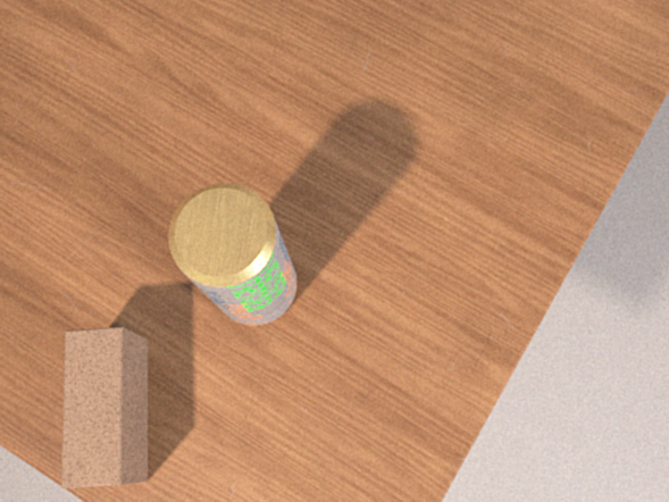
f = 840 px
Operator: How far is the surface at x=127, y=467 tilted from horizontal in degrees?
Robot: approximately 90°
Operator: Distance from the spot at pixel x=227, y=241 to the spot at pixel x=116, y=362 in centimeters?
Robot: approximately 11.6 cm
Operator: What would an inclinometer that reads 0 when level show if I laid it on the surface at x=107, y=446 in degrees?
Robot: approximately 0°
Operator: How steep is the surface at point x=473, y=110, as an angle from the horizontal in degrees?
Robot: approximately 0°
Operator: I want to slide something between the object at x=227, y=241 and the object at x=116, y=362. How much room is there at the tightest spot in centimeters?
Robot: approximately 4.9 cm
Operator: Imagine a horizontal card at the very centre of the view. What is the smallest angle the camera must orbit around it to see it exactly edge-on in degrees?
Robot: approximately 76°
